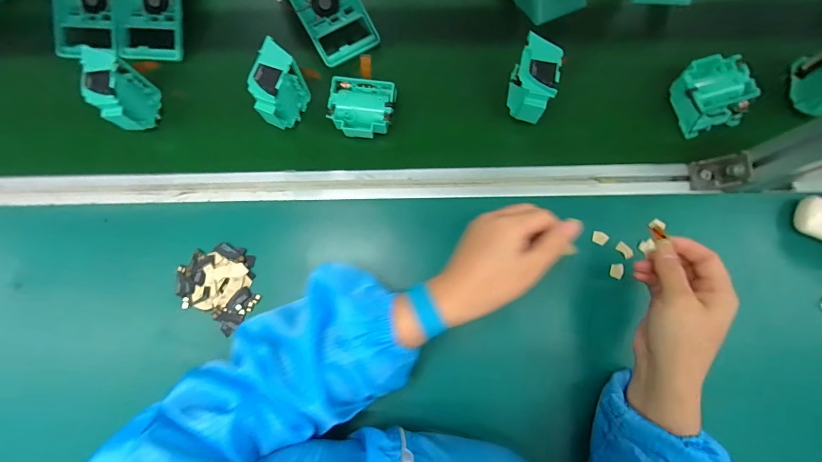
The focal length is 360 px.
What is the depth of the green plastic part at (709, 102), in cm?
43.3
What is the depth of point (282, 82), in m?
0.40
